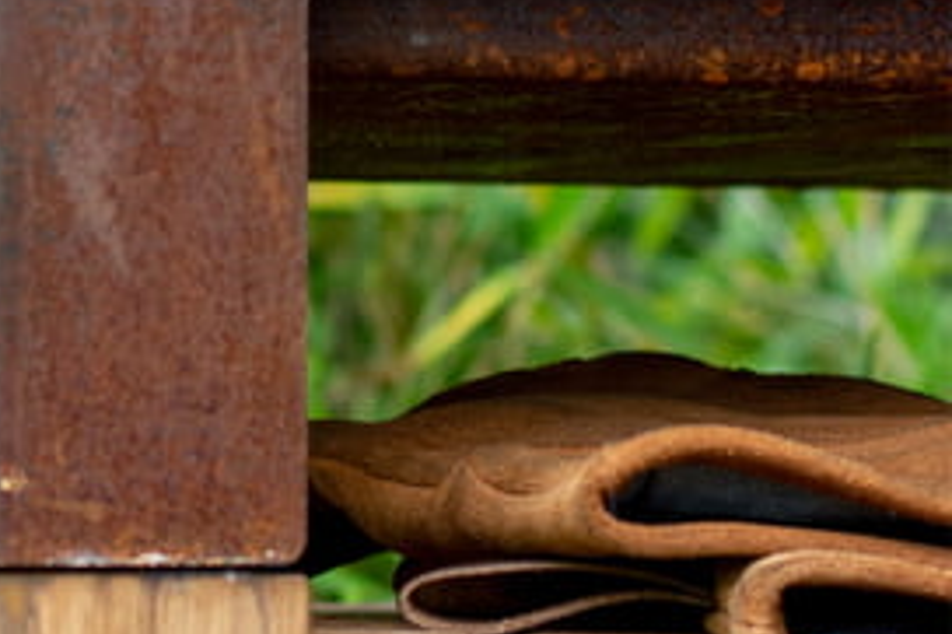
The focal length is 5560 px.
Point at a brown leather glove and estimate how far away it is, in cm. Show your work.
Position in the image: (649, 467)
Edge pixels: (313, 467), (950, 460)
Apparent size = √((950 - 313)² + (467 - 460)²) = 637 px
True size ≈ 13.6 cm
Depth = focal length · true size / apparent size = 5560 · 13.6 / 637 = 118.7 cm
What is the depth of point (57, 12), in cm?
112.6
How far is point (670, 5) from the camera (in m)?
1.205
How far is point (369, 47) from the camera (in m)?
1.197
